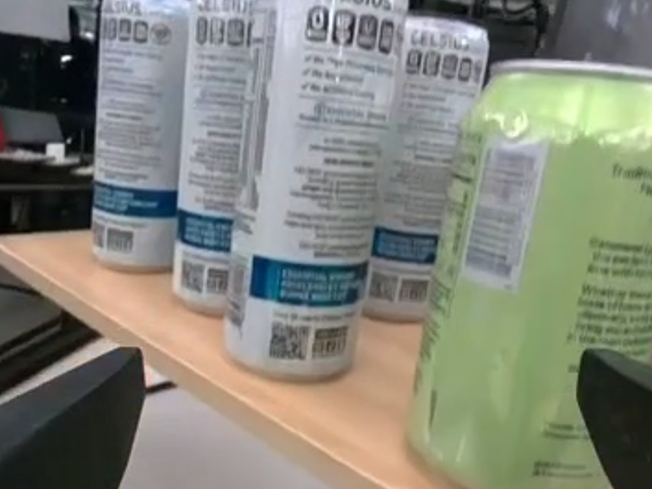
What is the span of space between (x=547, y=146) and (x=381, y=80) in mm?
84

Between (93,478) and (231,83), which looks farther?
(231,83)

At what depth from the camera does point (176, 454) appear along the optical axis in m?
0.431

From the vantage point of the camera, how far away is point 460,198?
0.169 metres

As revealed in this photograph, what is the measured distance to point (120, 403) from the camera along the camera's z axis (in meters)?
0.095

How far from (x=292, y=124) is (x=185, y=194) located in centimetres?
10.0

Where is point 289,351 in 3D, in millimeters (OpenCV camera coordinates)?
(-15, 41, 229)

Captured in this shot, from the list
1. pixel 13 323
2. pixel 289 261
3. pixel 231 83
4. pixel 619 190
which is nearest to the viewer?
pixel 619 190

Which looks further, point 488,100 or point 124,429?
point 488,100

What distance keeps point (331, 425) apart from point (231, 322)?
6.1cm

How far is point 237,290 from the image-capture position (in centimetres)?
23.6

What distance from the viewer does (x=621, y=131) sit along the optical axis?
145 mm

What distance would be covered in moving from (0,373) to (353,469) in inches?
15.98

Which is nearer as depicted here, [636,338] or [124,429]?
[124,429]

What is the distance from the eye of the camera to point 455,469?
0.565 ft

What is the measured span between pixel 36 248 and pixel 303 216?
0.236m

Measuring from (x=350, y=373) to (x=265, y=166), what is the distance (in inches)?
3.74

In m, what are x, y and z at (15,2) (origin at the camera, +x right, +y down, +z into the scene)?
(-1.705, -1.326, 3.242)

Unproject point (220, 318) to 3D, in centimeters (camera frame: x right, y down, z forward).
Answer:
(-5.3, 3.7, 29.6)

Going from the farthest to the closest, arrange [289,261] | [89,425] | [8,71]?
[8,71] > [289,261] > [89,425]

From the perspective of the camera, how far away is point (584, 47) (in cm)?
104.3

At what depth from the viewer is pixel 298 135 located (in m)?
0.212

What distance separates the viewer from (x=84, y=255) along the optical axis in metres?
0.369
